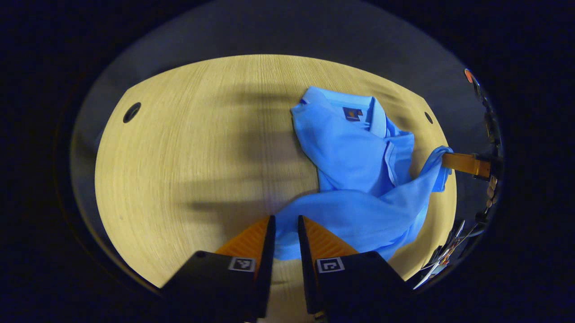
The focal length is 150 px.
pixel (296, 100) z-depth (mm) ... 211
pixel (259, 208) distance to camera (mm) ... 163
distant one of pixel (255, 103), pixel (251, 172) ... pixel (255, 103)
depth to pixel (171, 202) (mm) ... 141
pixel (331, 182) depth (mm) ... 180
